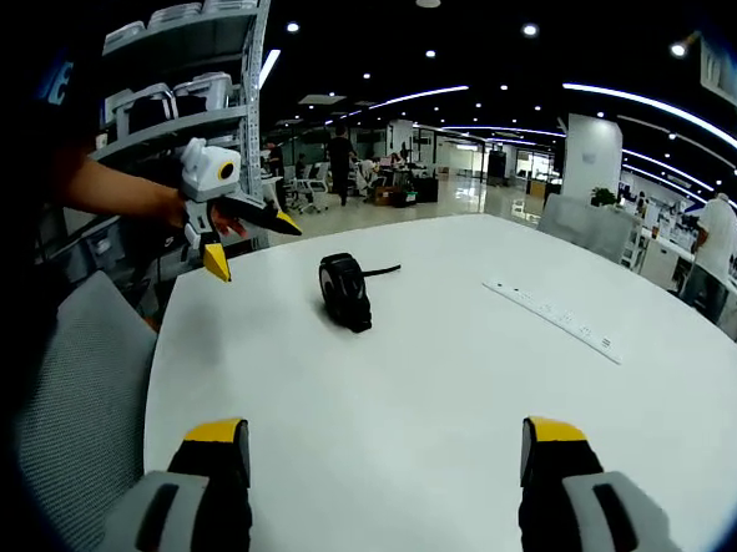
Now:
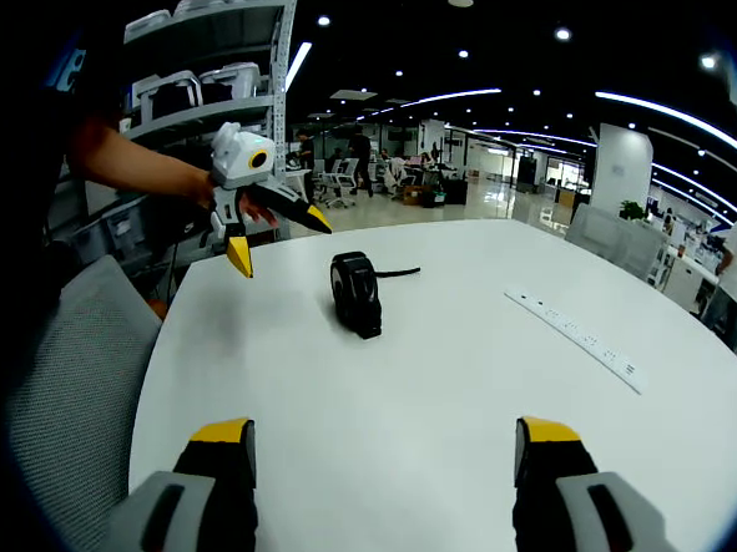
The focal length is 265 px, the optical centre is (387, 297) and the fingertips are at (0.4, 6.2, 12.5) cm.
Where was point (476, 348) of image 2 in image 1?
[461, 335]
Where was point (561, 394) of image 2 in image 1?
[544, 371]
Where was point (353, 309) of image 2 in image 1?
[344, 307]
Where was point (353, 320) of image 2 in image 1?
[345, 317]
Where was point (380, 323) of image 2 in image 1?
[370, 318]
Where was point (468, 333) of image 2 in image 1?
[452, 322]
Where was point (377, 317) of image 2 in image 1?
[367, 312]
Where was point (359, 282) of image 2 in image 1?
[348, 281]
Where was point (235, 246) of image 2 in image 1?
[212, 253]
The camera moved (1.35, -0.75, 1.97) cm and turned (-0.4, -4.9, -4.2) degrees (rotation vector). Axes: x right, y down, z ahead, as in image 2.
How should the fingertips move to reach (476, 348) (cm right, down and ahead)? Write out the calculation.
Same point in image 1: (461, 335)
Lens distortion: small
With the camera's turn undone = (461, 335) rotated by (0.4, 4.9, 4.2) degrees = (483, 340)
Shift in y = 340 - 348 = -8 px, too small to triangulate
Depth ≈ 30.9 cm
Right of the camera ≈ 11.0 cm
Down from the camera ≈ 6.3 cm
Offset = (right, down, depth) - fingertips = (11.0, 6.3, 30.9) - (0.4, 6.2, 12.5) = (10.6, 0.1, 18.4) cm
Between the fingers? no
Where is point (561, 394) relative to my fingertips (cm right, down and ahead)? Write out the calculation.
Same point in image 1: (544, 371)
Lens distortion: too large to triangulate
Depth ≈ 23.7 cm
Right of the camera ≈ 19.7 cm
Down from the camera ≈ 11.0 cm
Offset = (right, down, depth) - fingertips = (19.7, 11.0, 23.7) - (0.4, 6.2, 12.5) = (19.3, 4.8, 11.2) cm
Between the fingers? no
